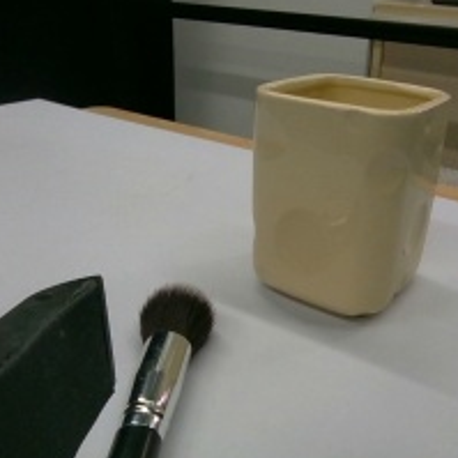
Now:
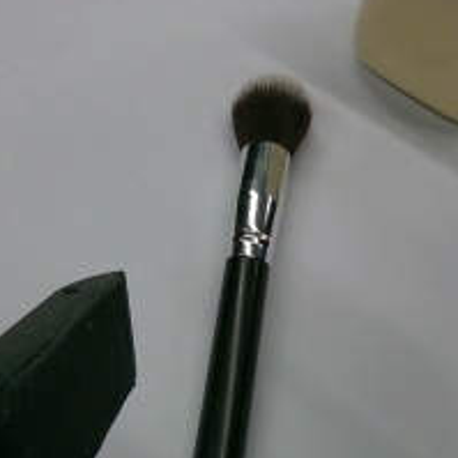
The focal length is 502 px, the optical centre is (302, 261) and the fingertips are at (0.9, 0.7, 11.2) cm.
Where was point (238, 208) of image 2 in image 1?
[134, 384]
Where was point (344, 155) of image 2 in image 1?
[246, 350]
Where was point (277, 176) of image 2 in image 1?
[177, 360]
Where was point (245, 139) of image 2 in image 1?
[148, 332]
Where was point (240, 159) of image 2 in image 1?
[143, 349]
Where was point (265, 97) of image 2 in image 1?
[168, 297]
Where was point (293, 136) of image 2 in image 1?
[191, 328]
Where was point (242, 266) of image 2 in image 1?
[131, 437]
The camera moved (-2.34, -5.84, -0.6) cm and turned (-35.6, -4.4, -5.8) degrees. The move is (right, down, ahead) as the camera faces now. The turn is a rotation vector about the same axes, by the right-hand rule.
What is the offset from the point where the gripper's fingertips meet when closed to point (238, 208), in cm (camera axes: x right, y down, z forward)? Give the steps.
Match in image 1: (134, 384)
Lens distortion: small
Without the rotation = (134, 384) rotated by (35.6, 4.4, 5.8) degrees = (174, 44)
Parallax in y = 44 − 208 = -164 px
Pixels from centre = 44 − 261 = -217 px
Depth = (focal length × move down − pixels from centre × move ahead) ÷ parallax = (502 × (-5.84) − (-217) × (-0.6)) ÷ (-164) = (-2931.68 − 130.2) ÷ (-164) = -3061.88 ÷ (-164) = 18.7 cm
Right of the camera = (x − centre x) × depth ÷ focal length = (238 − 302) × 18.7 ÷ 502 = -2.4 cm
Down from the camera = (y − centre y) × depth ÷ focal length = (208 − 261) × 18.7 ÷ 502 = -2.0 cm
Offset = (right, down, depth) − fingertips = (-2.4, -2.0, 18.7) − (0.9, 0.7, 11.2) = (-3.3, -2.7, 7.5) cm
Between the fingers? no
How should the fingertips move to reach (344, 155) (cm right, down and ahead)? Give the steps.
Match in image 1: (246, 350)
Lens distortion: small
Without the rotation = (246, 350) rotated by (35.6, 4.4, 5.8) degrees = (290, 17)
Parallax in y = 17 − 155 = -138 px
Pixels from centre = 17 − 261 = -244 px
Depth = (focal length × move down − pixels from centre × move ahead) ÷ parallax = (502 × (-5.84) − (-244) × (-0.6)) ÷ (-138) = (-2931.68 − 146.4) ÷ (-138) = -3078.08 ÷ (-138) = 22.3 cm
Right of the camera = (x − centre x) × depth ÷ focal length = (344 − 302) × 22.3 ÷ 502 = 1.9 cm
Down from the camera = (y − centre y) × depth ÷ focal length = (155 − 261) × 22.3 ÷ 502 = -4.7 cm
Offset = (right, down, depth) − fingertips = (1.9, -4.7, 22.3) − (0.9, 0.7, 11.2) = (1.0, -5.4, 11.1) cm
Between the fingers? no
